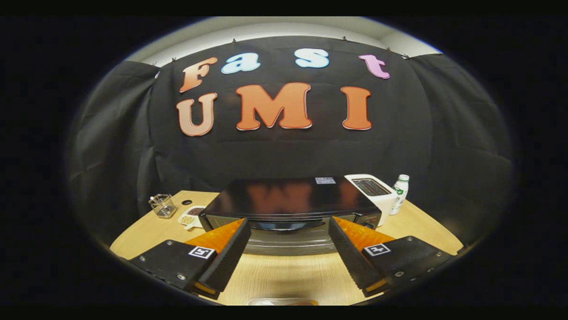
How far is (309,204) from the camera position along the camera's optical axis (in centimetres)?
28.1

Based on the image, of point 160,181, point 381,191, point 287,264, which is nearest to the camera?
point 287,264

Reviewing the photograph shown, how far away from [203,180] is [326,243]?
0.856 m

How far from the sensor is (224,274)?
0.219 ft

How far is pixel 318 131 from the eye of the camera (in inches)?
29.84

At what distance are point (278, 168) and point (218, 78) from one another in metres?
0.705

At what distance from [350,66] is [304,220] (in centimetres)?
89.1

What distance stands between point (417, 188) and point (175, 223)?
1370 mm

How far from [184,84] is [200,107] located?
26.7cm

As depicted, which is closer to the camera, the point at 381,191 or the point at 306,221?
the point at 306,221

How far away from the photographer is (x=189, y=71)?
70.0 cm

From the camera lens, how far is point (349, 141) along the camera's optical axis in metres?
0.755

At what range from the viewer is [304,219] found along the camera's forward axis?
239 millimetres

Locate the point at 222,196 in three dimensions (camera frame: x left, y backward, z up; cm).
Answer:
(14.4, -33.1, -9.6)

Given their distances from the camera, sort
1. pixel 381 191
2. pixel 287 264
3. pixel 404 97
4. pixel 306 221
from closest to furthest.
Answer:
pixel 306 221 → pixel 287 264 → pixel 381 191 → pixel 404 97

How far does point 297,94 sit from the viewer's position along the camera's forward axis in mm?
721

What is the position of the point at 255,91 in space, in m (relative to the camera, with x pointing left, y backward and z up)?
(0.153, -0.729, 0.414)

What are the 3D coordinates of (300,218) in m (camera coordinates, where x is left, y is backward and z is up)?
(-0.026, -0.240, -0.111)

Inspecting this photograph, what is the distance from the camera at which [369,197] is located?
0.351 m

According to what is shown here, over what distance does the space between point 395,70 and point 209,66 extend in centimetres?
115.8

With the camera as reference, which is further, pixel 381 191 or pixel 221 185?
pixel 221 185

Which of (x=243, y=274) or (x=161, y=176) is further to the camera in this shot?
(x=161, y=176)

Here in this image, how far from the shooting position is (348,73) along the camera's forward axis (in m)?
0.661
